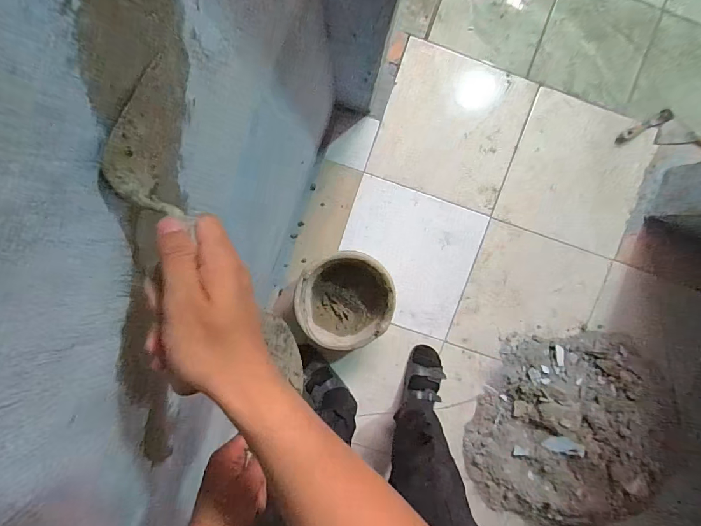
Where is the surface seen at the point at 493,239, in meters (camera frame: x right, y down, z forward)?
(0.436, -0.073, 1.118)

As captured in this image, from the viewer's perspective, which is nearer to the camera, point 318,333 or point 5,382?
point 5,382

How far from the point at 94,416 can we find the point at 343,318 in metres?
0.745

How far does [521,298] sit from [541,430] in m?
0.414

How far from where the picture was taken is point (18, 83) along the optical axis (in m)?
0.176

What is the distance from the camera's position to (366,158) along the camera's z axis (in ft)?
3.570

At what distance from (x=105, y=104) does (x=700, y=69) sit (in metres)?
1.508

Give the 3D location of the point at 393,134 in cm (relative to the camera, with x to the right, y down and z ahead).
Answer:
(12.6, -38.1, 108.7)

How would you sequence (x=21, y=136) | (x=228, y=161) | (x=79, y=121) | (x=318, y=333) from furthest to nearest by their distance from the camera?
1. (x=318, y=333)
2. (x=228, y=161)
3. (x=79, y=121)
4. (x=21, y=136)

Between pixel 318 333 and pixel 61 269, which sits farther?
pixel 318 333

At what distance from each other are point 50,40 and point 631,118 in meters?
1.381

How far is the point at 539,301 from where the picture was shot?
3.783 ft

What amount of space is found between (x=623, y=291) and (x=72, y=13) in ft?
4.666

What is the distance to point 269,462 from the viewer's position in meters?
0.232

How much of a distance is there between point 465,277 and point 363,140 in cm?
51.5

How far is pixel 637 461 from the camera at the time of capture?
3.591ft

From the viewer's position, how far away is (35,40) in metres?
0.176

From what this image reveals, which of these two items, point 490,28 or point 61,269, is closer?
point 61,269

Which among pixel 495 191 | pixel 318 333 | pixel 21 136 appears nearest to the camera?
pixel 21 136

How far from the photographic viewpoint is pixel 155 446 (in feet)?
1.896

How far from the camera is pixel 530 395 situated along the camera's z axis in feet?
3.744

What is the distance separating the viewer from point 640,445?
3.591ft

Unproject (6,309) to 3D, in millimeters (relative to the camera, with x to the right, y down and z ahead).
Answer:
(-204, 28, 219)
